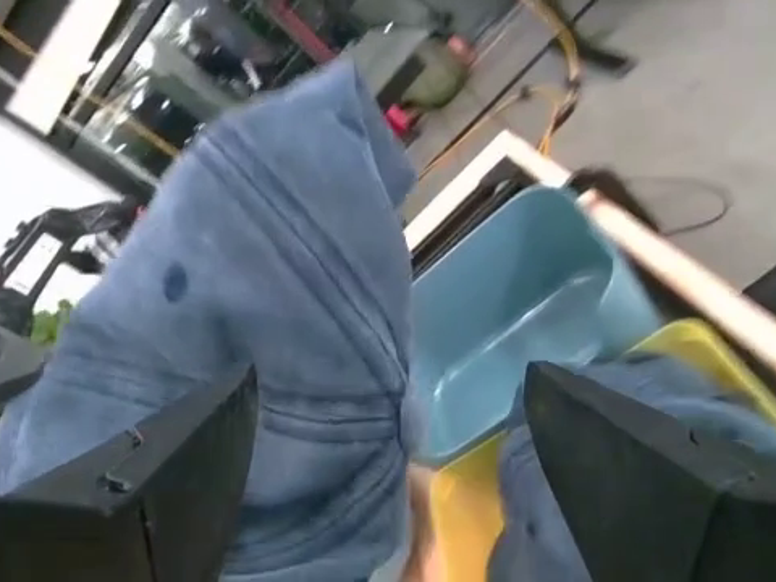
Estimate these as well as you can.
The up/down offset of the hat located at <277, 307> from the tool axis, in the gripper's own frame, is 11 mm up.
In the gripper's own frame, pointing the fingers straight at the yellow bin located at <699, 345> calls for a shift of 231 mm right and 106 mm down.
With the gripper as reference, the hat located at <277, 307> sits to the left.
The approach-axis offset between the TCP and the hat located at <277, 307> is 14 mm.
